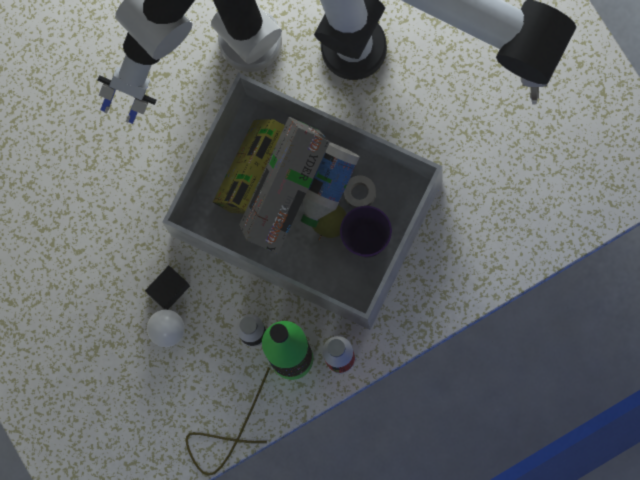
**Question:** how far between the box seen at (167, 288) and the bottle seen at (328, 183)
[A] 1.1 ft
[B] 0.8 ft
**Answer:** [A] 1.1 ft

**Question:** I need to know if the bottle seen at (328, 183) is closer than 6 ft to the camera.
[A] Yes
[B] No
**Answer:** [B] No

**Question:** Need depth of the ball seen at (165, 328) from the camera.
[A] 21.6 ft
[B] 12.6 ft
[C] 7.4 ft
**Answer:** [B] 12.6 ft

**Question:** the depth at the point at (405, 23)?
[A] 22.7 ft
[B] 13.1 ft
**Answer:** [B] 13.1 ft

